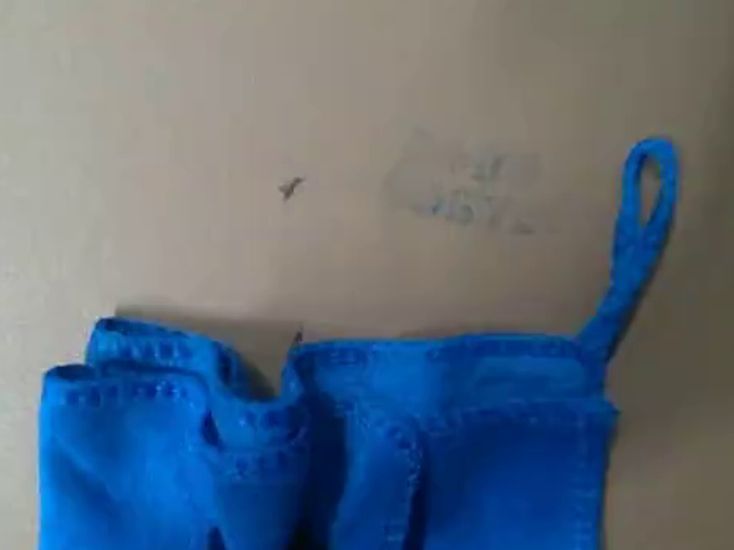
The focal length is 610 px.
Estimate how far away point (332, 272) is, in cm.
14.4
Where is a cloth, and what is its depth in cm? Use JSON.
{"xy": [439, 463], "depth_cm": 14.4}
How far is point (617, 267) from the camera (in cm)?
14.5
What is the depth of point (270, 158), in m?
0.136
